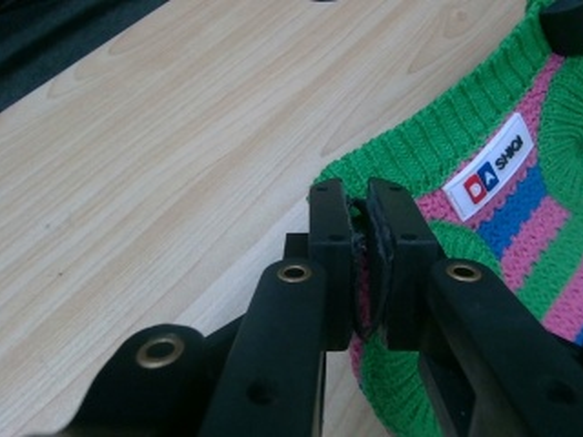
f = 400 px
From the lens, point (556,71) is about 129 millimeters away.
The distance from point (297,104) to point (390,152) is 133 millimeters.
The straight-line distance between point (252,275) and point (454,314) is 124 millimeters.
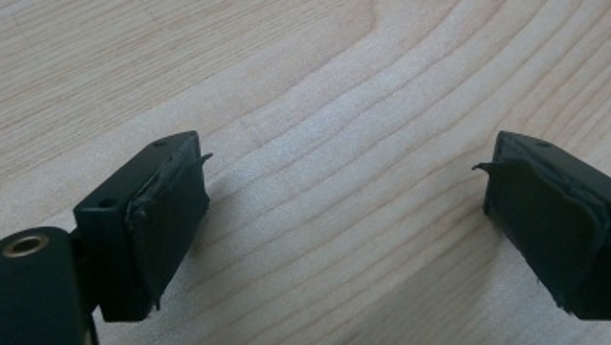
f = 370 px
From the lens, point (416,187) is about 104 millimeters away.
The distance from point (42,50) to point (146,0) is 38 millimeters.
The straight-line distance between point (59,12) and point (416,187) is 134 millimeters.
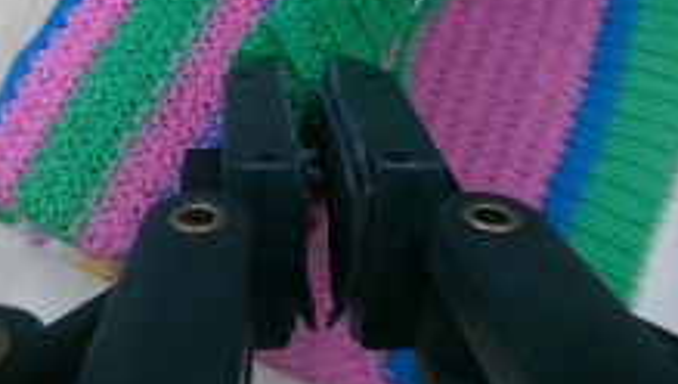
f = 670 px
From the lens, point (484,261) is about 70 millimeters away.
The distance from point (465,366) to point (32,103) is 110 millimeters.
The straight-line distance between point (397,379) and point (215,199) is 81 millimeters.
